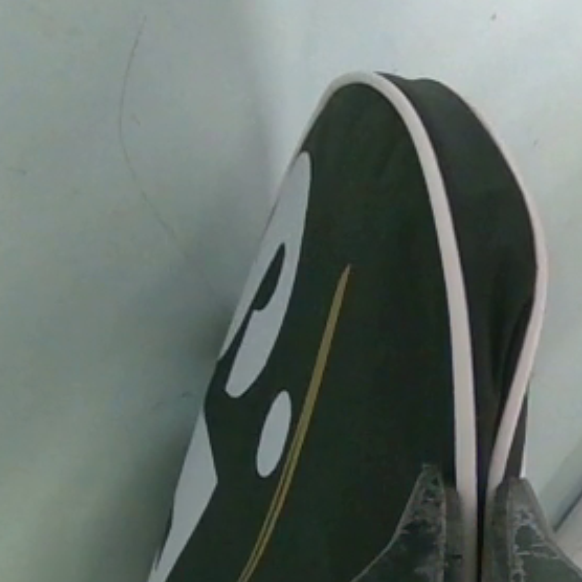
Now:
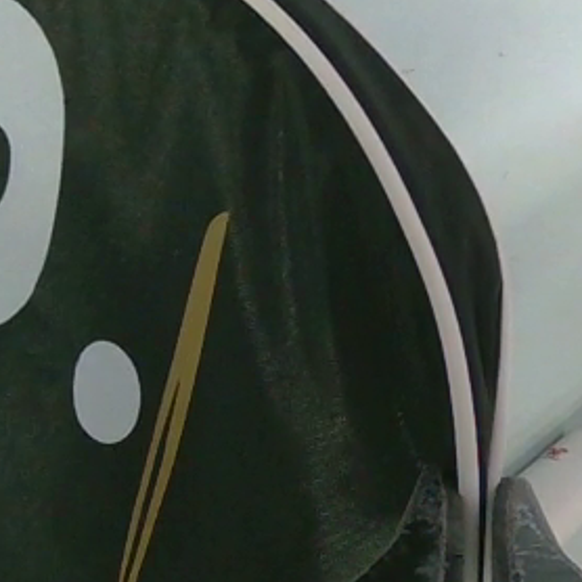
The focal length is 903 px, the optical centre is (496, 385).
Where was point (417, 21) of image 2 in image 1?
[385, 17]
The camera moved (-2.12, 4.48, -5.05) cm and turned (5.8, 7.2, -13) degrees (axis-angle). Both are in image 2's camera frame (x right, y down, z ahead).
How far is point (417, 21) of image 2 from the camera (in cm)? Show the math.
In image 1: (385, 17)
Lens distortion: small
Without the rotation = (385, 17) rotated by (-5.8, -7.2, 13) degrees = (349, 86)
Disparity in x = 349 - 417 = -68 px
Pixels from centre = 349 - 496 = -147 px
Depth = (focal length × move right - pixels from centre × move ahead) / disparity = (903 × (-2.12) - (-147) × (-5.05)) / (-68) = (-1914.36 - 742.35) / (-68) = -2656.71 / (-68) = 39.1 cm
